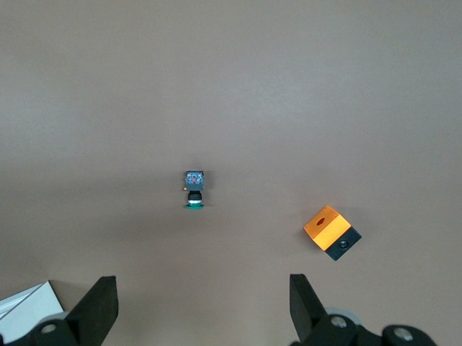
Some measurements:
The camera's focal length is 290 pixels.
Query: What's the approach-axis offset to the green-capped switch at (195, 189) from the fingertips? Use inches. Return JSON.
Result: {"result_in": 17.3}
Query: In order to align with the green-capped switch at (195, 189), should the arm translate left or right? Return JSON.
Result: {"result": "left"}
